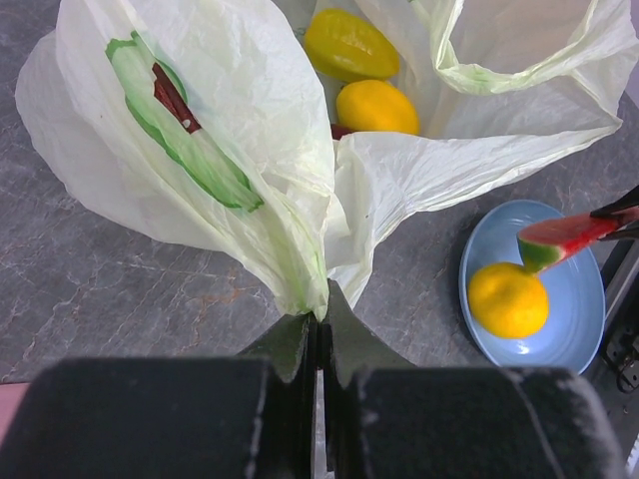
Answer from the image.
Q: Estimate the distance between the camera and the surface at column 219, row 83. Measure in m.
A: 0.130m
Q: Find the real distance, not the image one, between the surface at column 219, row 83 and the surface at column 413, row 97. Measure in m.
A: 0.283m
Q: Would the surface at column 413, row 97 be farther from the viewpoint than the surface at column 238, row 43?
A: Yep
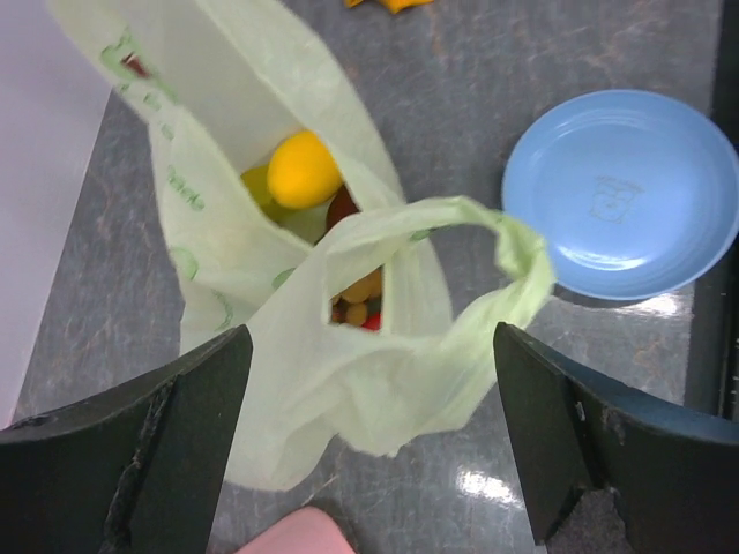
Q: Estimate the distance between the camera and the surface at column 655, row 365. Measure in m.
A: 0.398m
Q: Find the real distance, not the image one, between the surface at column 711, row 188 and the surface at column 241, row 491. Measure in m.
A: 0.530m
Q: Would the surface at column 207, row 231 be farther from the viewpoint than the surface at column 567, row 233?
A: Nope
